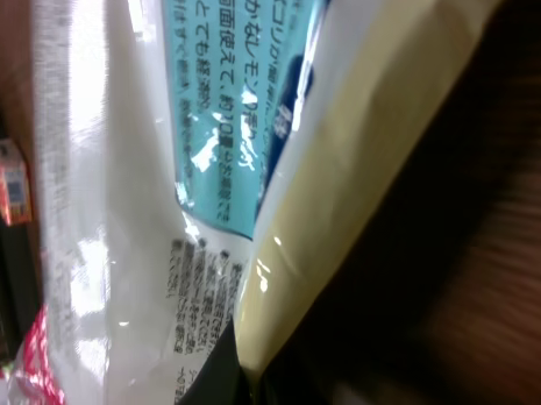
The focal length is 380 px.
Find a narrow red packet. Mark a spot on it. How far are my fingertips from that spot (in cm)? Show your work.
Where the fingertips would meet: at (253, 333), depth ≈ 9.5 cm
Narrow red packet: at (6, 165), depth ≈ 35.6 cm
Ahead = object depth − fingertip depth = 35.6 − 9.5 = 26.1 cm
Right of the fingertips ≈ -23.6 cm
Down from the fingertips ≈ -6.3 cm
Straight-line distance = √(ahead² + right² + down²) = √(26.1² + (-23.6)² + (-6.3)²) = 35.7 cm
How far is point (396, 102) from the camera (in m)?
0.058
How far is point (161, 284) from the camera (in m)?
0.119
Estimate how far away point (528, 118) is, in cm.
5.2
